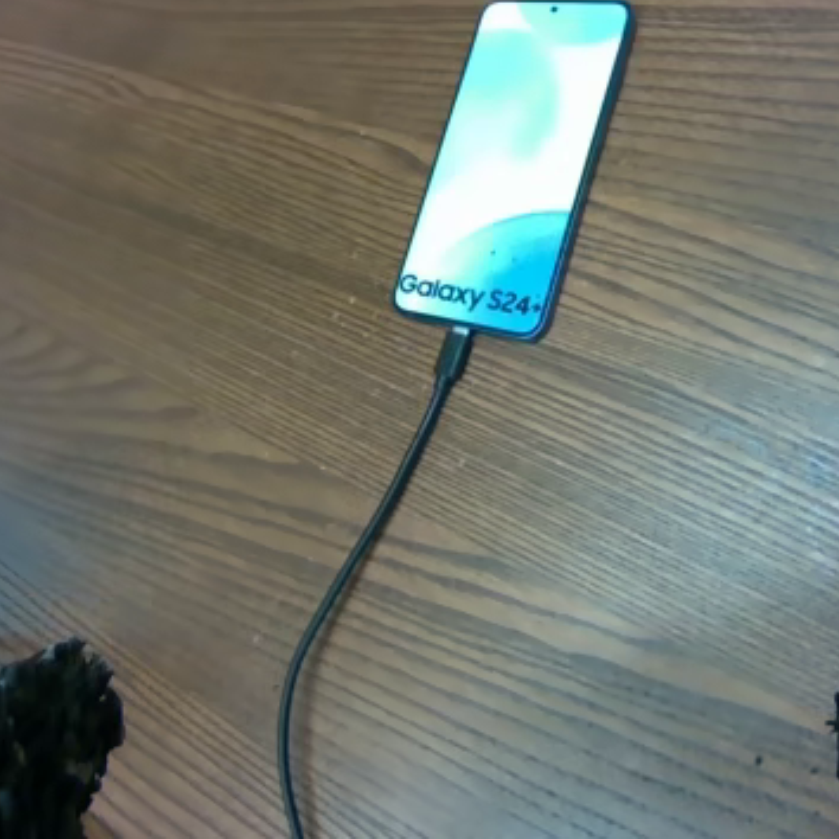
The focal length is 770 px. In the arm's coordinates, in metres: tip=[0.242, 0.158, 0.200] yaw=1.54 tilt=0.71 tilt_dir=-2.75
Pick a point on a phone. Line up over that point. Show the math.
Phone: pixel (536, 91)
Where the gripper would land: (672, 610)
Gap right in the image ≈ -0.050 m
Gap up in the image ≈ 0.225 m
Image right, in the arm's axes = (cos(yaw), sin(yaw)) = (cos(1.54), sin(1.54)) = (0.031, 1.000)
Image up, in the arm's axes = (-sin(yaw), cos(yaw)) = (-1.000, 0.031)
Move = gap right · image right + gap up · image up = -0.050 · (0.031, 1.000) + 0.225 · (-1.000, 0.031) = (-0.227, -0.043) m
Goal = tip + move = (0.242, 0.158) + (-0.227, -0.043) = (0.015, 0.115) m
Distance to move = √((-0.227)² + (-0.043)²) = 0.231 m
Lined up before the move (within 0.02 m)? 0.231 ≥ 0.02, so no
